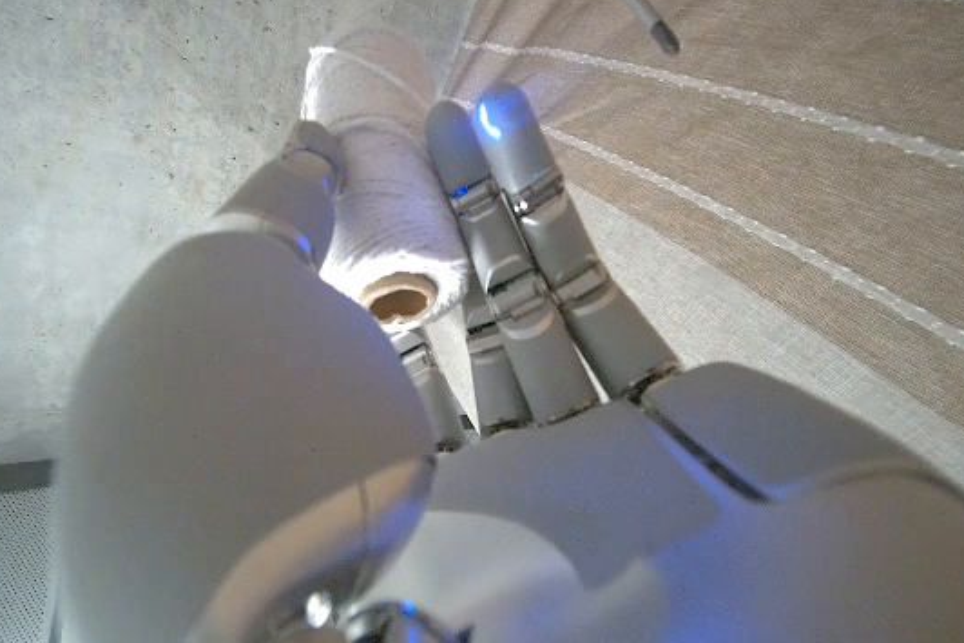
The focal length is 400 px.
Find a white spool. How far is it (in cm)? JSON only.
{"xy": [395, 265], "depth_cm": 11.1}
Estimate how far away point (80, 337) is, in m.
0.962
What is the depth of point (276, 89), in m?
0.847
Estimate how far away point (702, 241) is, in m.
0.497
